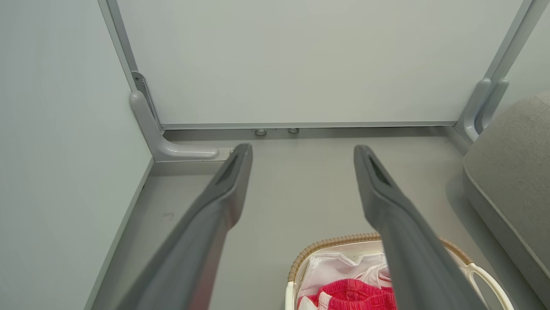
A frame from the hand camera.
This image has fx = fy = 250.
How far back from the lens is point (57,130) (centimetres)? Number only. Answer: 34.7
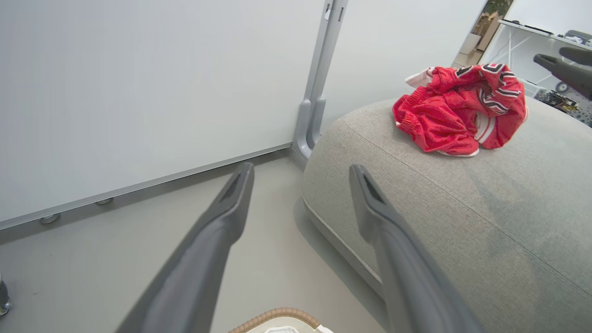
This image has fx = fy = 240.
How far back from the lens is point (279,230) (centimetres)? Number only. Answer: 64.1
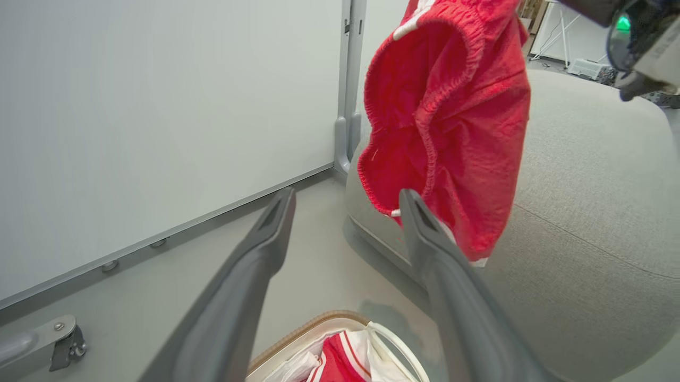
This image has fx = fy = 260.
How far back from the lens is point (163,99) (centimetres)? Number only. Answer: 48.3
